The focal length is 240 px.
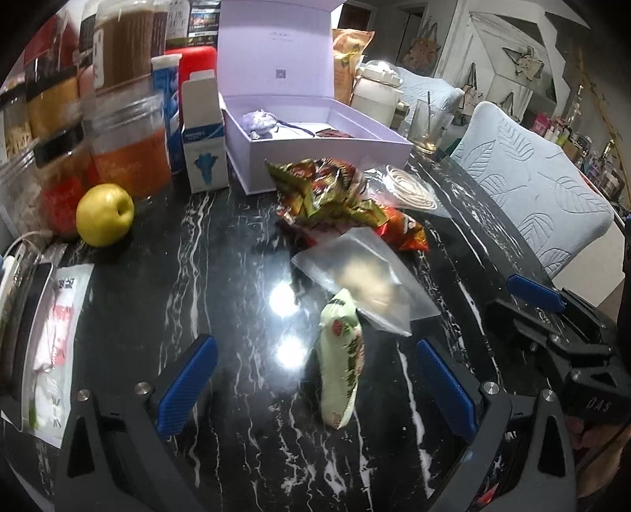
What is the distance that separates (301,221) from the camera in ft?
0.549

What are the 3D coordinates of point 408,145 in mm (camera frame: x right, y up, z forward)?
(125, 160, 274)

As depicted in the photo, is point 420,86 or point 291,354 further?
point 420,86

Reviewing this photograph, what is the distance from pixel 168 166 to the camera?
198 millimetres

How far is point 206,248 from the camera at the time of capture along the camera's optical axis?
179 millimetres

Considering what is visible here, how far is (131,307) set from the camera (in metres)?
0.133

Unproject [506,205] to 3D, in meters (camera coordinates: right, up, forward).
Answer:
(0.431, 0.137, 0.402)

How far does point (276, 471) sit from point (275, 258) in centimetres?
14.8

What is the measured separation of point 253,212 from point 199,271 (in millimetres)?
80

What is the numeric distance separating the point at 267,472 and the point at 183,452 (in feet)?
0.152

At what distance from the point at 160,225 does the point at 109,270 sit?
0.064m

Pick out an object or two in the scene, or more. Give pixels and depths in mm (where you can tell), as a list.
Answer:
- red-orange snack packet [406, 232]: 195 mm
- yellow apple [105, 214]
- clear zip bag [366, 279]
- open lilac box [309, 148]: 221 mm
- green-and-white snack packet [340, 354]: 98 mm
- purple pouch [258, 119]: 301 mm

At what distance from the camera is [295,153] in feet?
0.720

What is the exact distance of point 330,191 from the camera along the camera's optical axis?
155 mm

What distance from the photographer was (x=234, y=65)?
279 mm

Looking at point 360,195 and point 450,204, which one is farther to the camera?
point 450,204

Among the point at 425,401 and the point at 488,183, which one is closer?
the point at 425,401

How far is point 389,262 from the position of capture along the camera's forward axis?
6.72 inches
